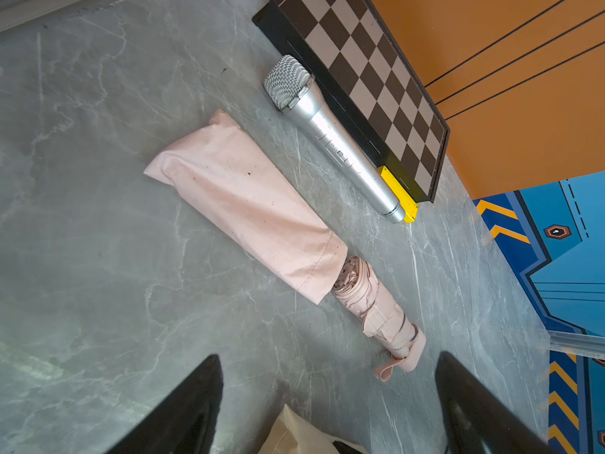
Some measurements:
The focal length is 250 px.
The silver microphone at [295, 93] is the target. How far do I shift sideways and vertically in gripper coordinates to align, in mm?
Left: 35mm, up: 81mm.
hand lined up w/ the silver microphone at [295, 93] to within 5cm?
No.
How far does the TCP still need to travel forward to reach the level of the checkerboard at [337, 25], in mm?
310mm.
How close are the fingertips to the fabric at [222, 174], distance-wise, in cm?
17cm.
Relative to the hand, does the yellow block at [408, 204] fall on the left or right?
Right.
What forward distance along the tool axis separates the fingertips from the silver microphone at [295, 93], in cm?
21cm.
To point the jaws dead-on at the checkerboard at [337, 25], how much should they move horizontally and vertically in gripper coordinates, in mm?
Right: 8mm, up: 148mm.
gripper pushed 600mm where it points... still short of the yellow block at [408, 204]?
No.
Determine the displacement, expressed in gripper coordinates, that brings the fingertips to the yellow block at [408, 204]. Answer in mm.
Right: 117mm, down: 62mm, forward: 294mm.
